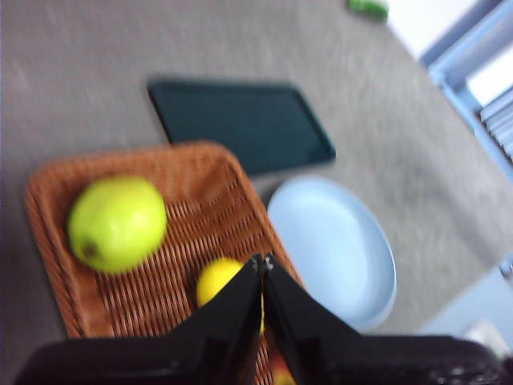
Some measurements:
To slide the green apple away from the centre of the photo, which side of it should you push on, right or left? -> Right
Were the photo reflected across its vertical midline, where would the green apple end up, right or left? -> Right
